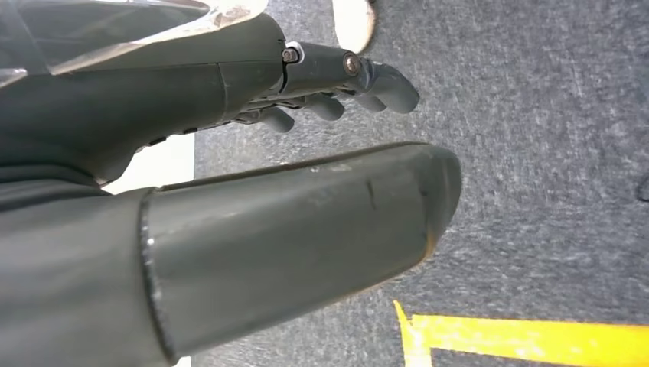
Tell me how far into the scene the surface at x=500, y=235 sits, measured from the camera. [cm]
roughly 45.7 centimeters
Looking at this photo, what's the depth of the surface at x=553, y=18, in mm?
roughly 420 millimeters
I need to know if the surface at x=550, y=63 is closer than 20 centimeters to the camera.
no
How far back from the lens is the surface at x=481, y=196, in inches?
roughly 18.7 inches
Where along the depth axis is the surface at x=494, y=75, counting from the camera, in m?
roughly 0.467 meters
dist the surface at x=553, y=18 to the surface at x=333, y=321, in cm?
roughly 60.4 centimeters
